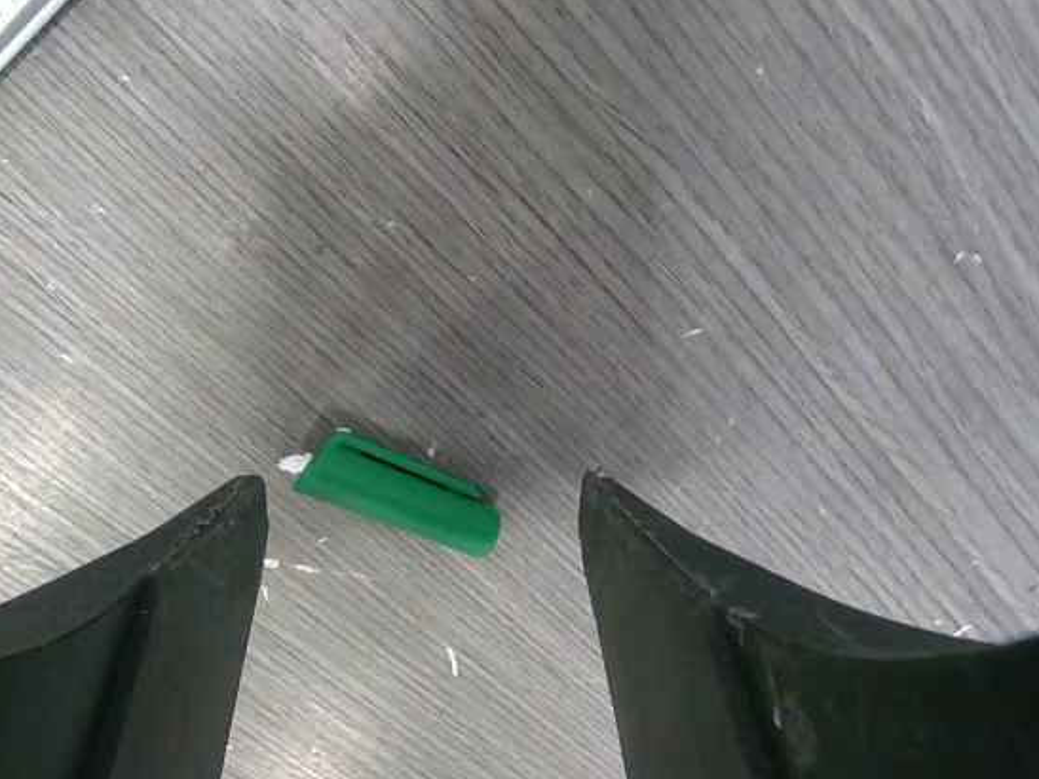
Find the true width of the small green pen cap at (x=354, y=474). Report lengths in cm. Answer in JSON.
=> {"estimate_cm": 1.4}
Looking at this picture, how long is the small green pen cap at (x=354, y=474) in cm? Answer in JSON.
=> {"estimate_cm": 4.1}
